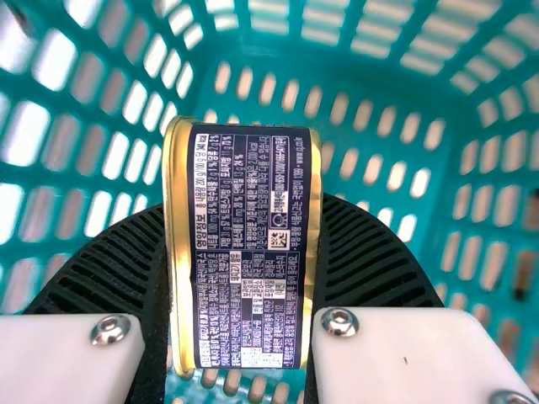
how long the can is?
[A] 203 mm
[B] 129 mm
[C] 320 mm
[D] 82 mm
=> [D]
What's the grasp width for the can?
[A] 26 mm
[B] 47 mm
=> [B]
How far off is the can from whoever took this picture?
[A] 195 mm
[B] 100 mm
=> [B]
